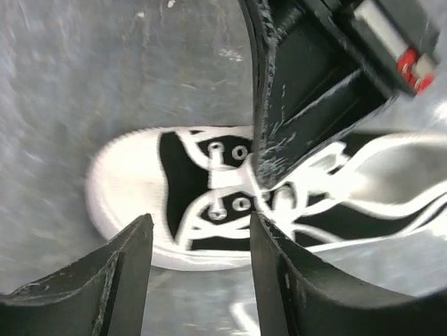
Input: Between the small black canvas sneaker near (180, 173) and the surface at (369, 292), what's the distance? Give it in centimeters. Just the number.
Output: 15.7
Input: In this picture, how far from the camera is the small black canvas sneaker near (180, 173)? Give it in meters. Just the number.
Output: 0.219
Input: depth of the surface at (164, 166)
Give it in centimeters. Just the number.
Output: 21.9
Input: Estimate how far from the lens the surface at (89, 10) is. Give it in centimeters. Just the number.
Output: 27.8
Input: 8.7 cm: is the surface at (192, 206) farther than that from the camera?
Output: yes
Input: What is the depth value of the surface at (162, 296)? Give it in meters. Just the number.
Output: 0.239
